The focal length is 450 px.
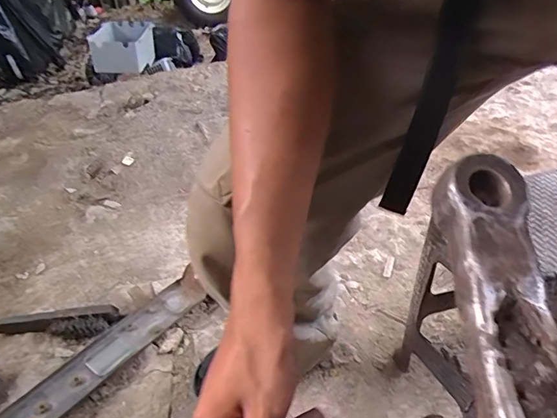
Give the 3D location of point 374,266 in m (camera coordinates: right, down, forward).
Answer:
(0.204, 0.122, 0.953)

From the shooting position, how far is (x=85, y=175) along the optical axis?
4.415 feet

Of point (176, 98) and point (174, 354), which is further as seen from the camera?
point (176, 98)

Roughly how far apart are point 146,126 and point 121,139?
100 mm

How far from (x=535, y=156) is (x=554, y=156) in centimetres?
5.7

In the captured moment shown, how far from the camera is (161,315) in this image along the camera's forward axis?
85.8 cm

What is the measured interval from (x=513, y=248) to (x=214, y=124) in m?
1.47

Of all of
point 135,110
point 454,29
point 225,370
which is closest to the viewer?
point 225,370

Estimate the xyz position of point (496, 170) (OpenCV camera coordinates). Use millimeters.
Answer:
(80, -14, 164)

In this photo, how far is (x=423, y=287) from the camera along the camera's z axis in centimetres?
64.6

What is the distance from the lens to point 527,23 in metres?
0.35

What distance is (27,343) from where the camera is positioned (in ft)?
2.75

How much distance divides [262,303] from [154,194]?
1.02 meters

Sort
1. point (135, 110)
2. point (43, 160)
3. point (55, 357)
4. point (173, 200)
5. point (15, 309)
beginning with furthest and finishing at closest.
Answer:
point (135, 110) → point (43, 160) → point (173, 200) → point (15, 309) → point (55, 357)

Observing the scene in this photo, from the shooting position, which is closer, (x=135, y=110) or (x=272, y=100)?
(x=272, y=100)

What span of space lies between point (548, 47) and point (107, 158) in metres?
1.28

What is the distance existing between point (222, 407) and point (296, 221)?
0.422 ft

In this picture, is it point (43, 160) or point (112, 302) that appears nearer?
point (112, 302)

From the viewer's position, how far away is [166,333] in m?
0.83

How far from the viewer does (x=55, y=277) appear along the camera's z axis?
38.66 inches

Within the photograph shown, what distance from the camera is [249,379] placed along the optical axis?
27.8 cm

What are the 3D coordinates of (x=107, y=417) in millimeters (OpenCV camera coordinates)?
(-265, 324, 711)

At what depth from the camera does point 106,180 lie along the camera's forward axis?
1315 mm
